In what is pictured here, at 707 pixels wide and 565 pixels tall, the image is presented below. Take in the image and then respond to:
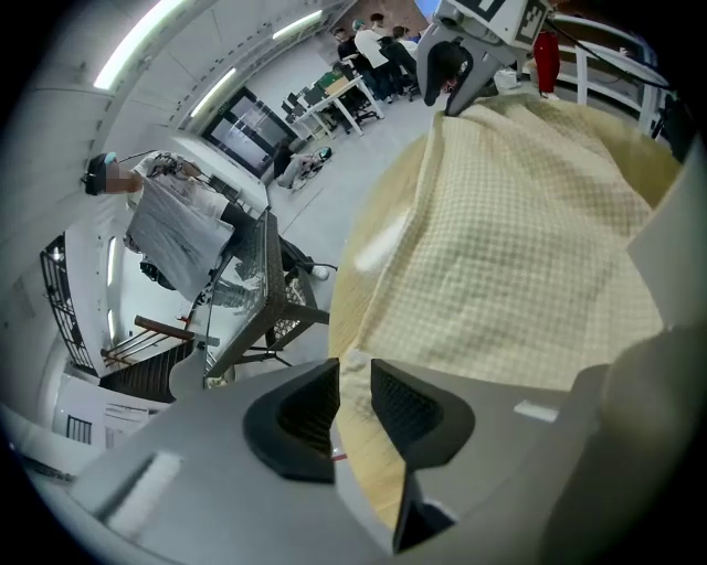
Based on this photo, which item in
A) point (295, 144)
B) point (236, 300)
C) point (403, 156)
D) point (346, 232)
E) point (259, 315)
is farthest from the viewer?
point (295, 144)

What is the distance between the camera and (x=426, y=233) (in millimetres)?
149

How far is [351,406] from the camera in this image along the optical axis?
136 millimetres

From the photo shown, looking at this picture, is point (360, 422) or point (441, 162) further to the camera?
point (441, 162)

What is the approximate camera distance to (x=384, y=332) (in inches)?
5.81

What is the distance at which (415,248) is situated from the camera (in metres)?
0.151

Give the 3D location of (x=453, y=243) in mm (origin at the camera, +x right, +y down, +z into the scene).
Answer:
(85, -29, 126)

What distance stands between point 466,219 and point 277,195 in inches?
156.86

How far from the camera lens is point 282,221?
2.440m

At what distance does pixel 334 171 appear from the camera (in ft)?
6.997

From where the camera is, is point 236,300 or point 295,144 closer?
point 236,300

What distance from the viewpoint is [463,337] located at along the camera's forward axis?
10.4cm

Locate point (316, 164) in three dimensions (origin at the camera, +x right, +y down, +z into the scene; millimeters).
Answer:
(-616, -1937, 2491)

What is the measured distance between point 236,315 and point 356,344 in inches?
21.45

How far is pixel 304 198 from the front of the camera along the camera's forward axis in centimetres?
232.4

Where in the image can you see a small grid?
(519, 220)

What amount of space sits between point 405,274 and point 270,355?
970mm

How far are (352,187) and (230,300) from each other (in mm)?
1642
